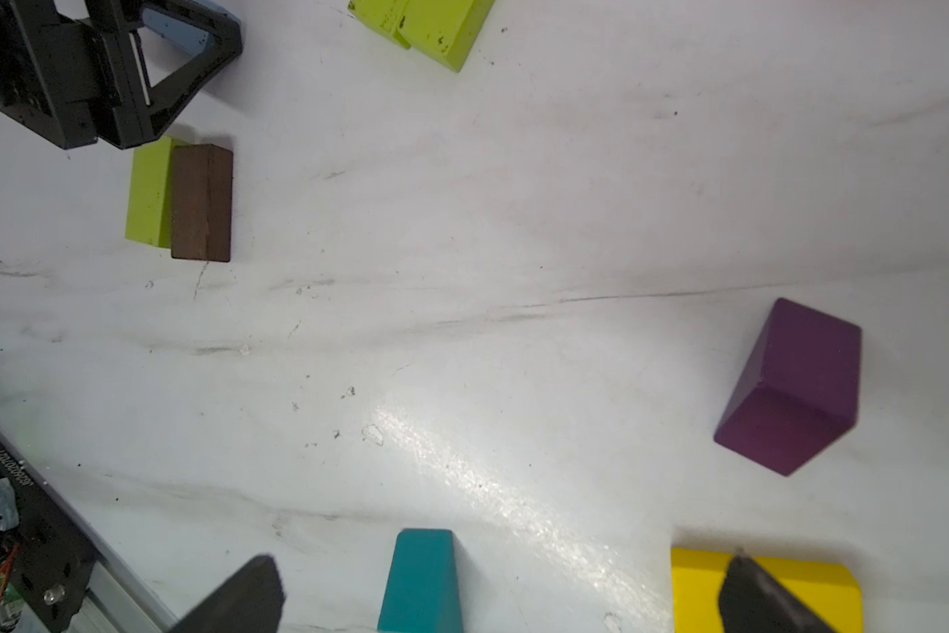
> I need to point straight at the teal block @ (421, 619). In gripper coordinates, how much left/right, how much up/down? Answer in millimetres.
Move 32 millimetres left and 110 millimetres down.
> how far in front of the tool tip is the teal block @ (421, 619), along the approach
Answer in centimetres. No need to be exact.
Still 6 centimetres.
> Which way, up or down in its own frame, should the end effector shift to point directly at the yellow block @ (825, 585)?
It's down in the gripper's frame.
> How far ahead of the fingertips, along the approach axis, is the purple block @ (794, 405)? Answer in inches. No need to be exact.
Something like 2 inches.
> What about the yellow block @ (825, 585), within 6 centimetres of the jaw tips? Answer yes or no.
no
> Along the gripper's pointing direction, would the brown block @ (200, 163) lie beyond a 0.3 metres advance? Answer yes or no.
no
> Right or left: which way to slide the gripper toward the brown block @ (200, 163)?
Left for the brown block @ (200, 163).
